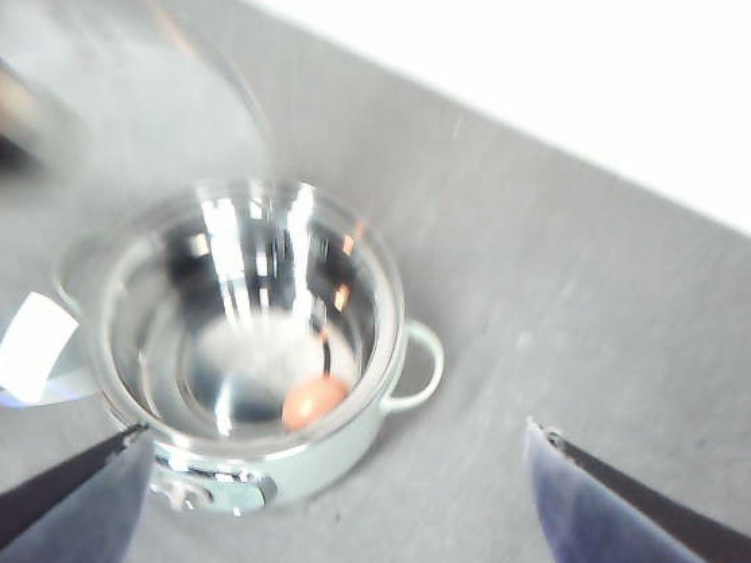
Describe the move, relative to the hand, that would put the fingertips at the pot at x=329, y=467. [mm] 16 left, 200 down, 278 forward
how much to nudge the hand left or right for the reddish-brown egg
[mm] 28 left
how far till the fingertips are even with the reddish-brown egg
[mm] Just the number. 297
